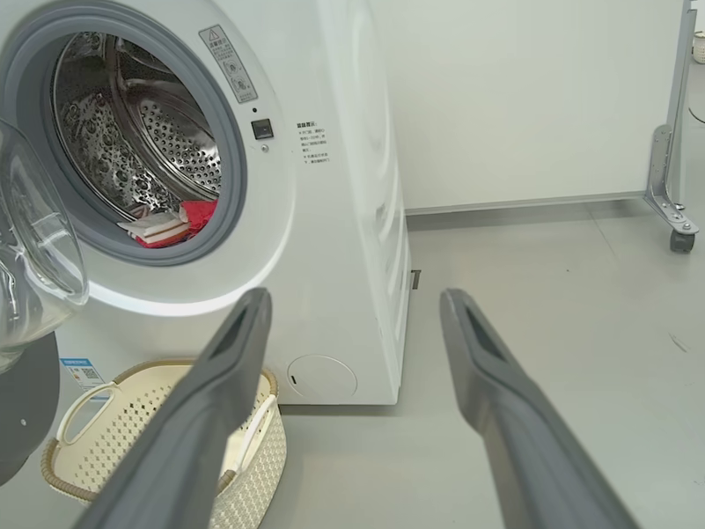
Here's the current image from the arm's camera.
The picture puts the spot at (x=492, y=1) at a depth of 32.9 in.
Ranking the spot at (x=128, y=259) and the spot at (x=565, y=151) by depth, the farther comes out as the spot at (x=565, y=151).
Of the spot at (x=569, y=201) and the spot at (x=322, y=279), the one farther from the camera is the spot at (x=569, y=201).
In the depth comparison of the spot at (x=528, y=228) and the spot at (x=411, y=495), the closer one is the spot at (x=411, y=495).
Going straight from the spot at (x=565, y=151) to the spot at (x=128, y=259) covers 36.0 in.
